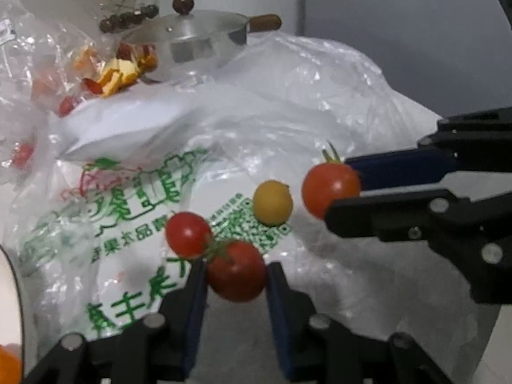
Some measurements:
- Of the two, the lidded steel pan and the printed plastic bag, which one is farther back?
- the lidded steel pan
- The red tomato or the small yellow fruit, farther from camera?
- the small yellow fruit
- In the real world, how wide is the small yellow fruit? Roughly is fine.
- 24 mm
